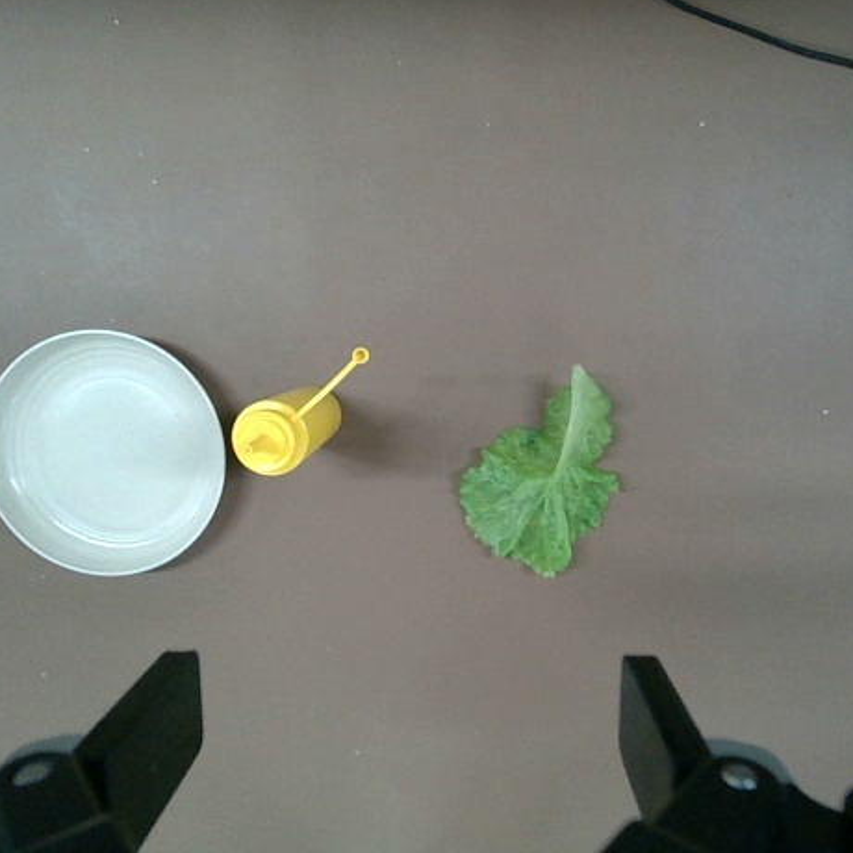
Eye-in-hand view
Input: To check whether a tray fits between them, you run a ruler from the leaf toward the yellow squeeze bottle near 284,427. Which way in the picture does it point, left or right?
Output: Left
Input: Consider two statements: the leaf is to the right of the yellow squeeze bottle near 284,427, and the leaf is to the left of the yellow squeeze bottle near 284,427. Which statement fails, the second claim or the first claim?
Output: The second claim
